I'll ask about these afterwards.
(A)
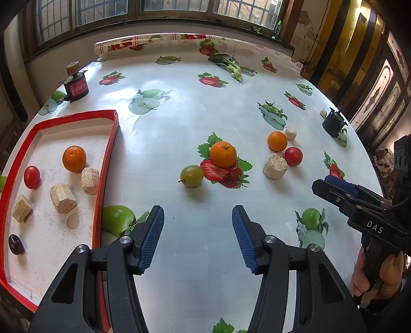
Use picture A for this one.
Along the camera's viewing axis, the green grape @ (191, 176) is 7.0 inches out.
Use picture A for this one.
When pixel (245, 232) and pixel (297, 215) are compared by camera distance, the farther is pixel (297, 215).
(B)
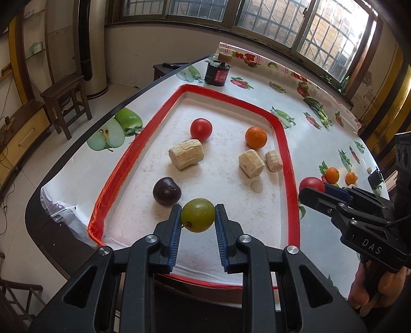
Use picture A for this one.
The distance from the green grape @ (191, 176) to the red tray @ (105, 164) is 4.2 inches.
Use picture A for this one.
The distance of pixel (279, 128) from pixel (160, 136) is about 9.2 inches.
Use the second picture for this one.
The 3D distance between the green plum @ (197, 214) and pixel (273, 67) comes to 24.8 inches.
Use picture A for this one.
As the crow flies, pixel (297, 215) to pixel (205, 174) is 5.8 inches.
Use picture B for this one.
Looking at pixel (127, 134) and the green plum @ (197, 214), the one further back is pixel (127, 134).
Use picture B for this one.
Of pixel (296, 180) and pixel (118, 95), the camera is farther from pixel (118, 95).
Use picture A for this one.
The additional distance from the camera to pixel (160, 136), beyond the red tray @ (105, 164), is 2.5 inches.
